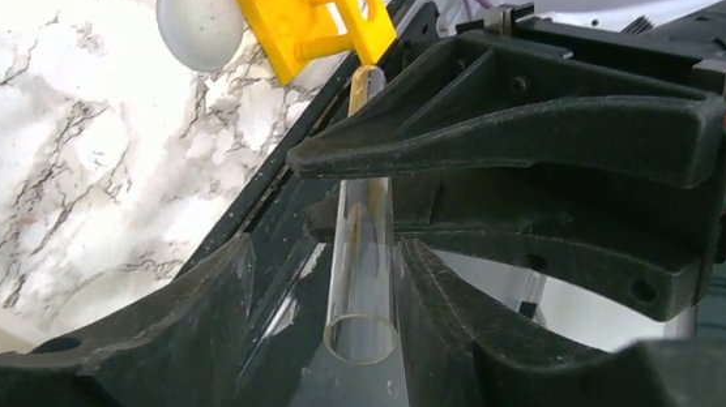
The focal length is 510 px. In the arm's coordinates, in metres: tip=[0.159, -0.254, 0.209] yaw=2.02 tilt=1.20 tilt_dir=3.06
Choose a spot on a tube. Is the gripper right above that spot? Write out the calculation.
Tube: pixel (362, 335)
Where the gripper would land: (43, 236)
Offset right in the image ≈ -0.014 m, after correcting for the viewing angle (in raw pixels, the point is right of the landing spot)
Offset up in the image ≈ -0.019 m
Image right, in the arm's axes = (cos(yaw), sin(yaw)) = (cos(2.02), sin(2.02)) = (-0.434, 0.901)
Image up, in the arm's axes = (-sin(yaw), cos(yaw)) = (-0.901, -0.434)
Move = offset right * image right + offset up * image up = -0.014 * (-0.434, 0.901) + (-0.019) * (-0.901, -0.434) = (0.023, -0.004) m
Target = tip + move = (0.159, -0.254) + (0.023, -0.004) = (0.182, -0.258) m
Distance to move = sqrt(0.023^2 + (-0.004)^2) = 0.023 m
Lined up (within 0.02 m)? 0.023 >= 0.02, so no
